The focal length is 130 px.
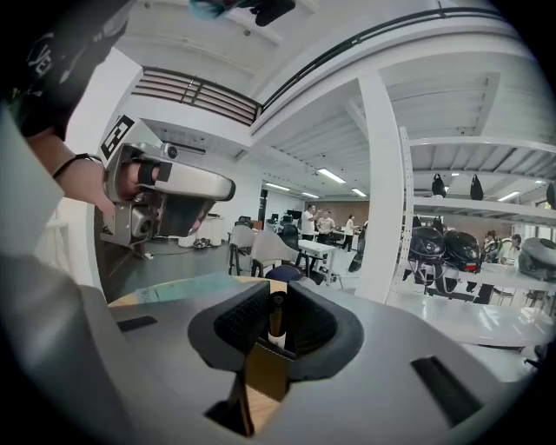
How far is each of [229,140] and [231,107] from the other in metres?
0.921

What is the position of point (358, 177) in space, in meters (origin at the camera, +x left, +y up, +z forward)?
(-2.787, 1.474, 4.057)

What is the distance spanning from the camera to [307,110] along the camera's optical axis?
4.770ft

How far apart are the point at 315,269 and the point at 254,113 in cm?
374.5

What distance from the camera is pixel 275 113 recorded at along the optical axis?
1892 millimetres

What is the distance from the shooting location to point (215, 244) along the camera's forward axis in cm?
335.2

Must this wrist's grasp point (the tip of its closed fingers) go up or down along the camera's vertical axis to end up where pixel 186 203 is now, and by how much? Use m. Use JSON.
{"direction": "up", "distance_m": 0.073}

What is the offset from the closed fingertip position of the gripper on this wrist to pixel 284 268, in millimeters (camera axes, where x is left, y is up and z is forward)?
(-55, -348, 922)

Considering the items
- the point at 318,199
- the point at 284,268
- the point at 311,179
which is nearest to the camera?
the point at 284,268

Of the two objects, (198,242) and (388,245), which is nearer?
(388,245)

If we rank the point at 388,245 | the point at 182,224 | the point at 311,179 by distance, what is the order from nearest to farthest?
1. the point at 182,224
2. the point at 388,245
3. the point at 311,179

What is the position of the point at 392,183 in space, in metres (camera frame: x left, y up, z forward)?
(-0.742, 0.236, 0.682)

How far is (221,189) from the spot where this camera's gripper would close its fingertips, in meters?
0.105

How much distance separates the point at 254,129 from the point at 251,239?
2.306 m

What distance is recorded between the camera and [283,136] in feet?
7.494

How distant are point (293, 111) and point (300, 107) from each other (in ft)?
0.461

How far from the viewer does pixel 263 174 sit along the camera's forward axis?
4735mm

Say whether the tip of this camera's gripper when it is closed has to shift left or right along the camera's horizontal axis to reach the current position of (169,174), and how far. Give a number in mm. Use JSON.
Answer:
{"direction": "left", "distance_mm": 107}

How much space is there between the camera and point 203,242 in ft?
10.029

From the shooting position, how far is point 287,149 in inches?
121.04

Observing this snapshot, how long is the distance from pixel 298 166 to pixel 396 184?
3308 millimetres

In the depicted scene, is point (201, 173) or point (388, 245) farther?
point (388, 245)

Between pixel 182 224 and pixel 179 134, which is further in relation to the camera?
pixel 179 134

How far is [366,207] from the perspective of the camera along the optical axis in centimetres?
456.8

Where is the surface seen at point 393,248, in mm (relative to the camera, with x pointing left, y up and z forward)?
(-736, -181, 668)

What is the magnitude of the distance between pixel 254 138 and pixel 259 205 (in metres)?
2.334

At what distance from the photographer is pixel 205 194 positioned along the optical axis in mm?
126
